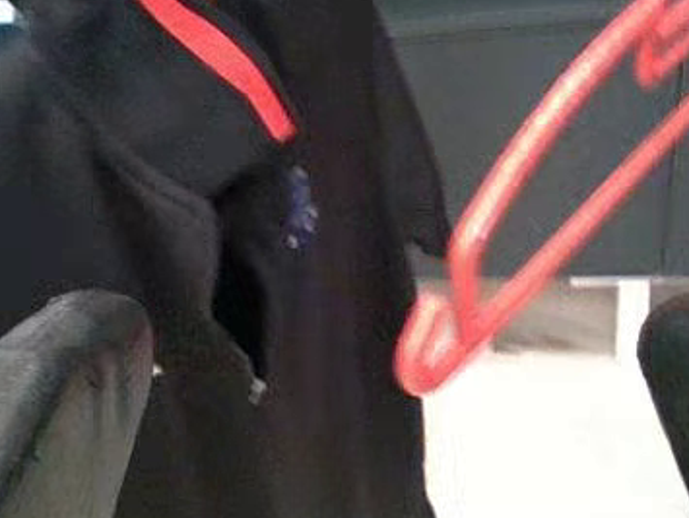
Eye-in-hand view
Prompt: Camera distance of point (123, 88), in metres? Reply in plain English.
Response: Looking through the camera, point (123, 88) is about 0.288 metres away.

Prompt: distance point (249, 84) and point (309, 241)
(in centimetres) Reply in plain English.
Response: The actual distance between point (249, 84) and point (309, 241) is close to 15.3 centimetres.

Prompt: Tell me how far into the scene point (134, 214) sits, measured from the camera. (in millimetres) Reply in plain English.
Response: The distance from the camera to point (134, 214) is 298 millimetres.

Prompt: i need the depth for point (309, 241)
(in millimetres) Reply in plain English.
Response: Point (309, 241) has a depth from the camera of 444 millimetres.

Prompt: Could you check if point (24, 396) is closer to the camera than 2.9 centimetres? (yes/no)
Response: No

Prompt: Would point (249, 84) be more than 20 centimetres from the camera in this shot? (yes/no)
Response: Yes

